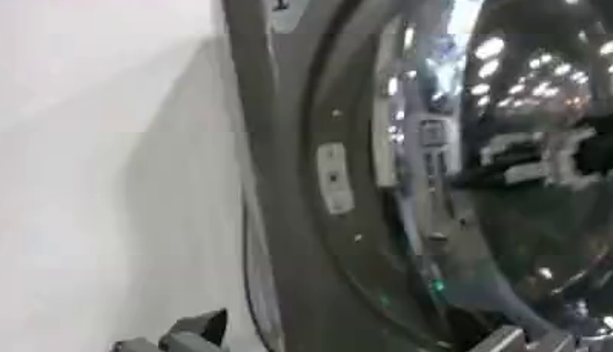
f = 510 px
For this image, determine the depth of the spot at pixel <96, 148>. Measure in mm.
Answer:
1306 millimetres
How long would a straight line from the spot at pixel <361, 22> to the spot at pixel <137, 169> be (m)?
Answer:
0.871 metres
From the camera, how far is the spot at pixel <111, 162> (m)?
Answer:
1.311 metres
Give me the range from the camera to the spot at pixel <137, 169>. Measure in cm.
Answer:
132.1 centimetres
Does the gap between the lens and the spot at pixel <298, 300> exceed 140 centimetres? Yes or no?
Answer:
no
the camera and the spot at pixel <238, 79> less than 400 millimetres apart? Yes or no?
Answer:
no
